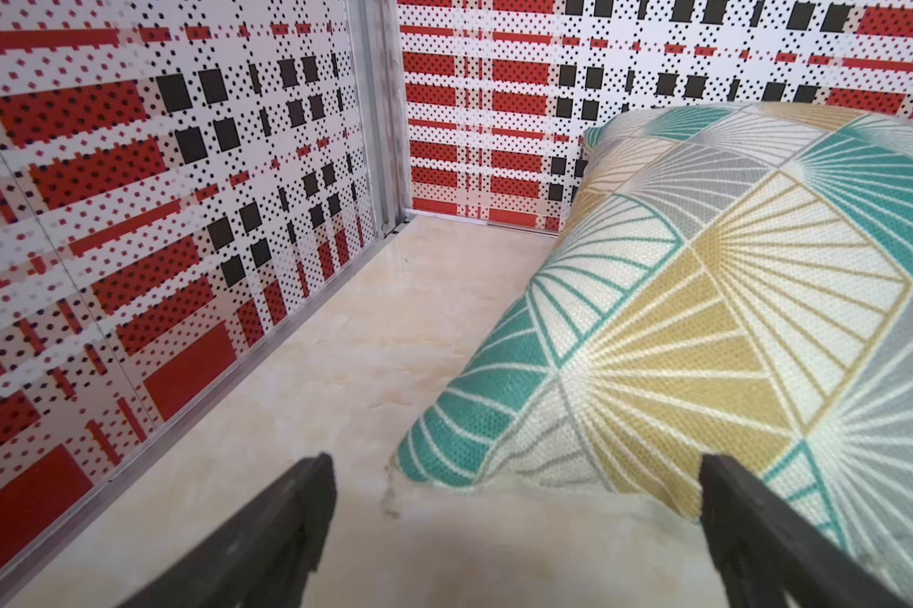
Ignoring sideways offset, the patterned cushion located at x=793, y=300 is ahead of the fingertips along the tool axis by 2.3 inches.
In the left-right direction, the patterned cushion located at x=793, y=300 is displaced from the claw by 4.1 inches to the right.
Seen from the wrist camera, the patterned cushion located at x=793, y=300 sits off the gripper axis vertically, at 0.3 inches up.
